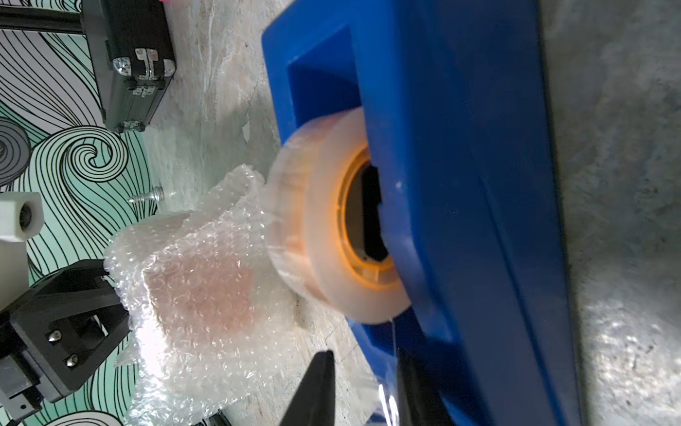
depth at the blue tape dispenser at x=464, y=148 (centimetres) = 7.2
depth at the orange mug at x=206, y=289 (centimetres) = 20.8
depth at the point at x=81, y=52 (centimetres) = 71.5
